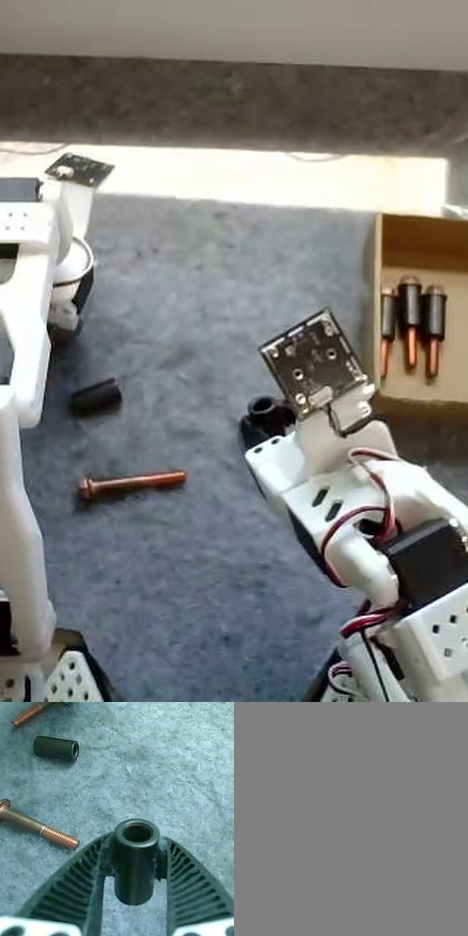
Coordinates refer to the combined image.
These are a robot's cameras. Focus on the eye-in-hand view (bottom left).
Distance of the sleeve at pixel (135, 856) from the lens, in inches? 4.3 in
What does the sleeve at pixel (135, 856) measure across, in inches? 0.8 in
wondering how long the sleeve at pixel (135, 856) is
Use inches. 1.5 in
